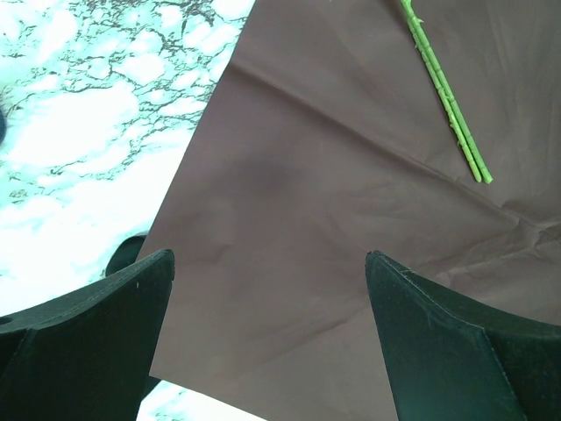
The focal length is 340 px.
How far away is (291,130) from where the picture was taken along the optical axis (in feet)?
1.00

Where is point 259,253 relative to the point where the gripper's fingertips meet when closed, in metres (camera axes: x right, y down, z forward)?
(-0.015, 0.016, 0.166)

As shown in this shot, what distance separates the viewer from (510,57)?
315 millimetres

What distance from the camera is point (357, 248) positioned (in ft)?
1.08

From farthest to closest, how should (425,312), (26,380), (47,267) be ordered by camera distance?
(47,267), (425,312), (26,380)

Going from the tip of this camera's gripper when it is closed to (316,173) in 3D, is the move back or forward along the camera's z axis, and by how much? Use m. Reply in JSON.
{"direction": "forward", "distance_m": 0.163}

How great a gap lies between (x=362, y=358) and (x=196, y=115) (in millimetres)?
282

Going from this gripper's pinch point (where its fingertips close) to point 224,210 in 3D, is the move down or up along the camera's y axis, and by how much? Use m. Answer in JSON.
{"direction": "up", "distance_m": 0.022}

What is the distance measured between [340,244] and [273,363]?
0.13 m

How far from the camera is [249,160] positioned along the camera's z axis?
0.30 meters

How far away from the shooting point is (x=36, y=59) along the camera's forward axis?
0.27m

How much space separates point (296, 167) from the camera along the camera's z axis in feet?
1.01

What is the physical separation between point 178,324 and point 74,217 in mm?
131

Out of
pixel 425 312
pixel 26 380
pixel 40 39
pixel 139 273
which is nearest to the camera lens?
pixel 26 380

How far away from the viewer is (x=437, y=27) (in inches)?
11.93

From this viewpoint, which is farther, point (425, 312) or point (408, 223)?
point (408, 223)

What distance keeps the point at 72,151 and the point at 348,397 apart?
1.140 ft

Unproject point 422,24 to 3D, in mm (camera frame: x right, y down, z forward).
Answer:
(124, -168, 301)

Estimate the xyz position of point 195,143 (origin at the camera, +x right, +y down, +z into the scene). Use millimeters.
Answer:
(-75, -62, 297)

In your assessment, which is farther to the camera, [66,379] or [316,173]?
[316,173]

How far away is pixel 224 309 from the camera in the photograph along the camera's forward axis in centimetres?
31.4

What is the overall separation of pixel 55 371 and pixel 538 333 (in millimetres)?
96

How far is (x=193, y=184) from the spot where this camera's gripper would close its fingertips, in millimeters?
174

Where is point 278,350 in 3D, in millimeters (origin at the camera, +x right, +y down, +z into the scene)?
(-4, 129, 327)

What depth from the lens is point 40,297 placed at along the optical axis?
304mm

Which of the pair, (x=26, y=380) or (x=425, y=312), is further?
(x=425, y=312)

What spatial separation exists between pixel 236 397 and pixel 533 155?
1.224 ft
